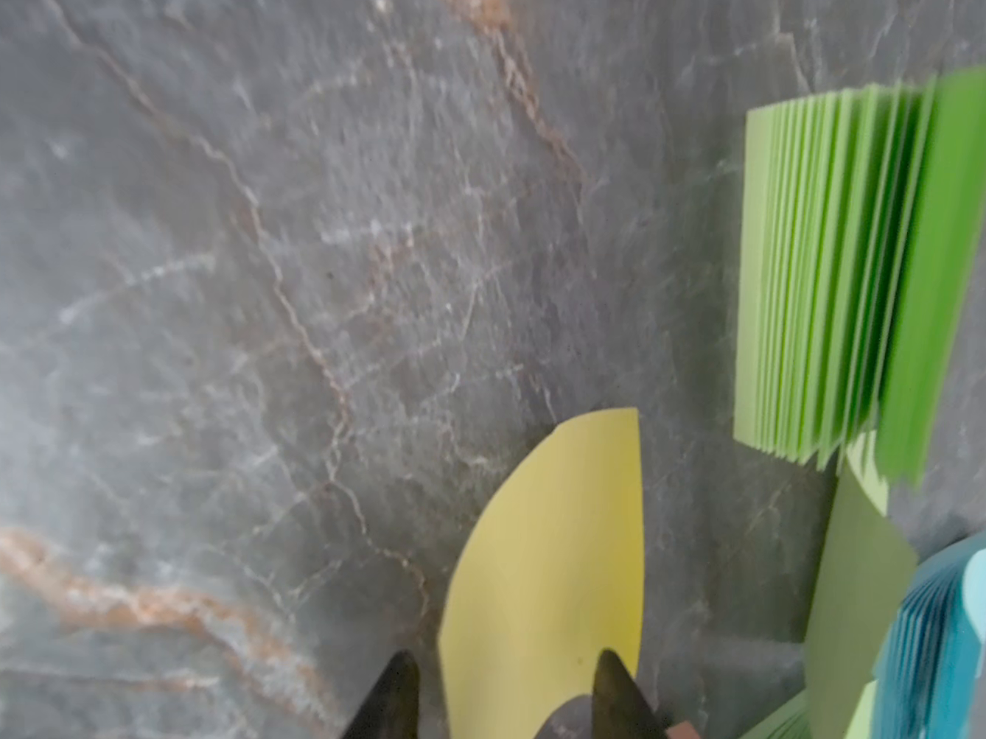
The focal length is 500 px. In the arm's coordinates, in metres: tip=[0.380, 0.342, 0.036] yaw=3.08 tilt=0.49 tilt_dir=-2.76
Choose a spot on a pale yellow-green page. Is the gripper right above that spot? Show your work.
Pale yellow-green page: pixel (546, 585)
Where the gripper would land: (467, 623)
Offset right in the picture ≈ 0.020 m
Offset up in the picture ≈ 0.004 m
Picture right, in the arm's axes = (cos(yaw), sin(yaw)) = (cos(3.08), sin(3.08)) = (-0.998, 0.062)
Picture up, in the arm's axes = (-sin(yaw), cos(yaw)) = (-0.062, -0.998)
Move = offset right · picture right + offset up · picture up = 0.020 · (-0.998, 0.062) + 0.004 · (-0.062, -0.998) = (-0.020, -0.003) m
Goal = tip + move = (0.380, 0.342) + (-0.020, -0.003) = (0.360, 0.339) m
Distance to move = √((-0.020)² + (-0.003)²) = 0.02022 m
Lined up (within 0.02 m)? 0.02022 ≥ 0.02, so no
